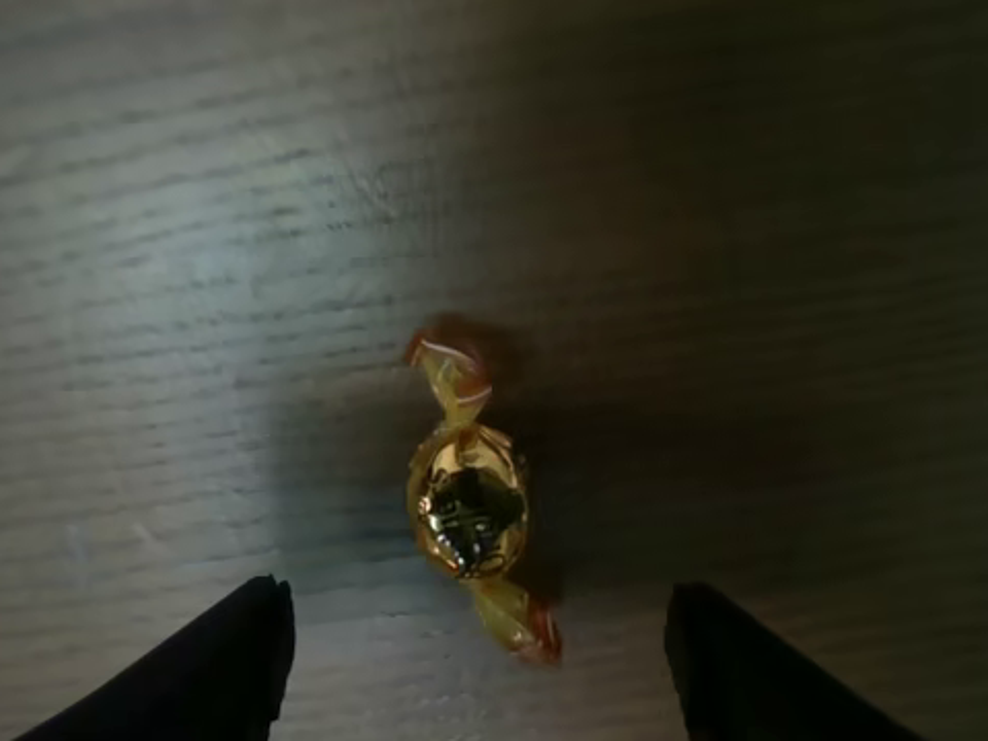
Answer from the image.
[request] Lateral shift needed to align the end effector with the gold candy at pixel (x=474, y=505)? I need it in inches.
[reply] left by 0.1 inches
[request] What is the projected distance from the fingertips to the gold candy at pixel (x=474, y=505) along the approach direction? I need it in inches.
[reply] 0.3 inches
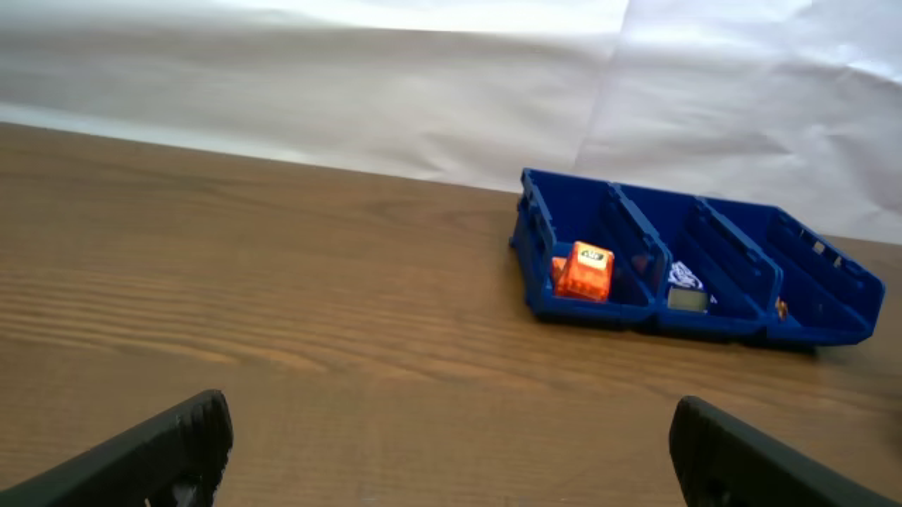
[request] Lateral shift needed to align the end effector with the orange candy at pixel (x=585, y=271)?
[A] right by 4.2 inches
[B] left by 4.2 inches
[reply] [A]
[request] What is the projected distance from the fingertips to the orange candy at pixel (x=585, y=271) along the approach direction?
[A] 16.3 inches
[B] 23.8 inches
[C] 7.6 inches
[D] 11.1 inches
[reply] [D]
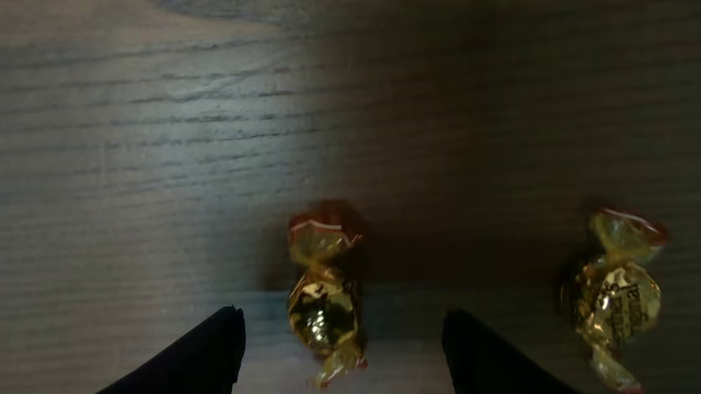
[request] Lateral shift needed to align the end effector with the gold candy at pixel (x=323, y=312)? I need it in inches.
[reply] left by 0.3 inches
